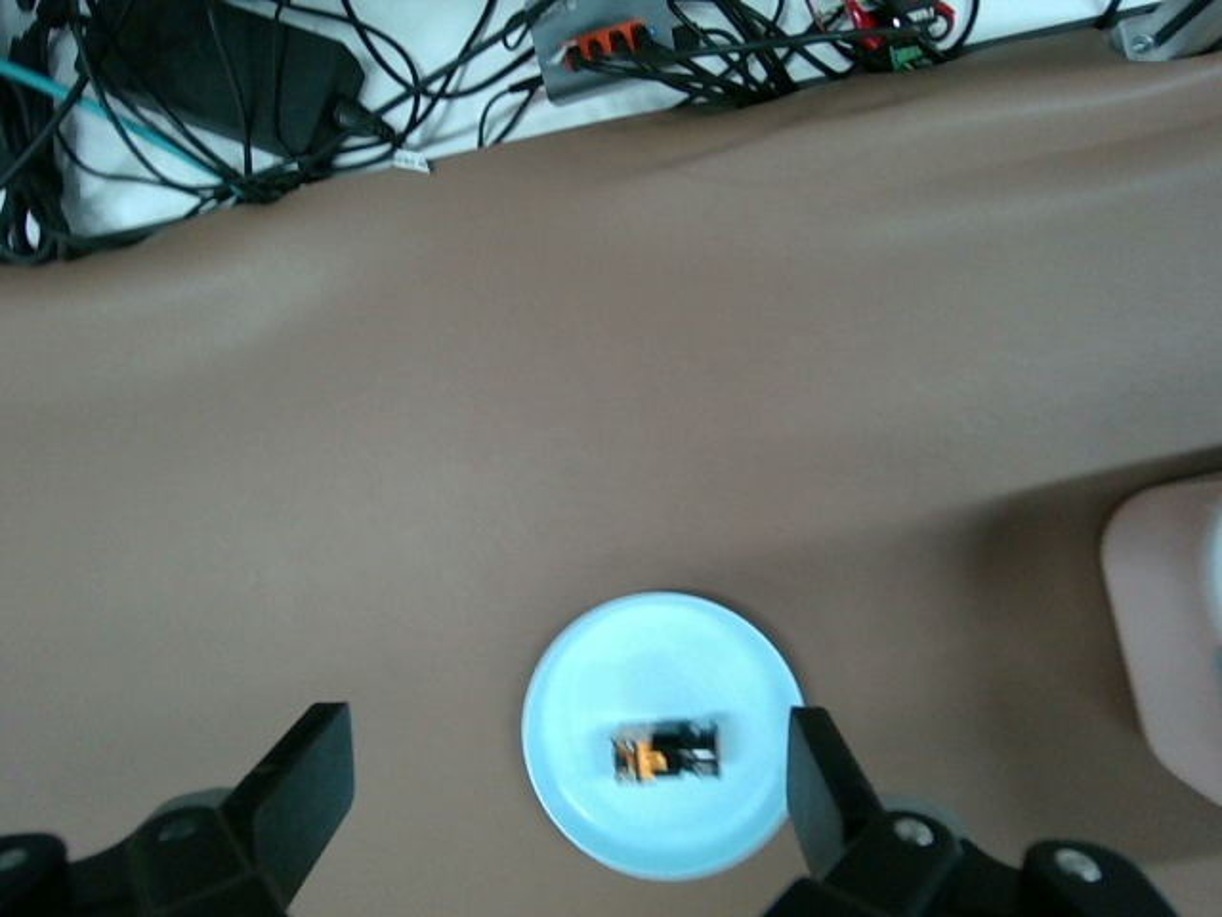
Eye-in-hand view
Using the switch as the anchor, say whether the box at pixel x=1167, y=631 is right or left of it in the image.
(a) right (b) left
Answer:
(a)
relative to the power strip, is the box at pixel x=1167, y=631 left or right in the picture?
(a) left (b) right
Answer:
(b)
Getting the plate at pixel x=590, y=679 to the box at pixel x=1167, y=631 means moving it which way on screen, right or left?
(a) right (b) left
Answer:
(a)
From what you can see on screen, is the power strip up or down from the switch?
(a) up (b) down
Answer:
(a)
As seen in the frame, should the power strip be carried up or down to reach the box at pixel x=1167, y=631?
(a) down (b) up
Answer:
(a)
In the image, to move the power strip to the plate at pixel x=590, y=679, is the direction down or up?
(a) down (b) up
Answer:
(a)
